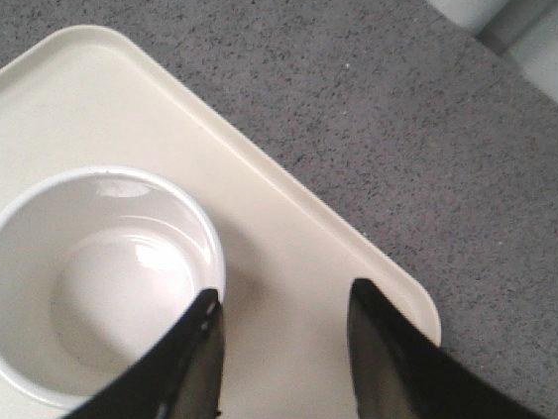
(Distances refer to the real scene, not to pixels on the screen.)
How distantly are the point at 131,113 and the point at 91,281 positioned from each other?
10.9 centimetres

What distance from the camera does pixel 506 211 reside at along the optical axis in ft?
1.122

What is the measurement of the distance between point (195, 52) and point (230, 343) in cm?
19.2

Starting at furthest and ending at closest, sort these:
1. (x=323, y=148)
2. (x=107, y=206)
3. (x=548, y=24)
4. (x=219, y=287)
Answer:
1. (x=548, y=24)
2. (x=323, y=148)
3. (x=107, y=206)
4. (x=219, y=287)

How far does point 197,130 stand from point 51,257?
11.7 centimetres

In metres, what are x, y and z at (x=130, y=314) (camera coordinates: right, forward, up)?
(-0.078, 0.259, -0.055)

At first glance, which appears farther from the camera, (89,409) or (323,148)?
(323,148)

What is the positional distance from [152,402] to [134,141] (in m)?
0.251

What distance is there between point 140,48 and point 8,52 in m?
0.079

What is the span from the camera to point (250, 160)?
1.015 feet

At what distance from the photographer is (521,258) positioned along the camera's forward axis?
0.333 metres

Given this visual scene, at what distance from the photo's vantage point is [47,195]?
207 mm

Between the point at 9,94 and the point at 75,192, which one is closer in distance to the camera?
the point at 75,192

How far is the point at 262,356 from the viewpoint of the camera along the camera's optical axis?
278mm

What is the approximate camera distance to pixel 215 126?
0.309m

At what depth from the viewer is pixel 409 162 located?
0.338 metres

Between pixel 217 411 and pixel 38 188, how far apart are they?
0.469ft

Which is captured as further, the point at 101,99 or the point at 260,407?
the point at 101,99

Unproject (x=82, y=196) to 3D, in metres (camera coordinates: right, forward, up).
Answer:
(-0.089, 0.224, 0.006)

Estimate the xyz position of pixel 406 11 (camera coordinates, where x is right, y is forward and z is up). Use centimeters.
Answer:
(10.1, 38.1, 15.7)

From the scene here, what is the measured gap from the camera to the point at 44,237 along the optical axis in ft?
0.744

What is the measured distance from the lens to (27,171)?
28.3 centimetres

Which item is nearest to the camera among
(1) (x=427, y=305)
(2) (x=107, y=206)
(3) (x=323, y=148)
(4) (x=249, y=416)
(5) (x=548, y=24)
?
(2) (x=107, y=206)
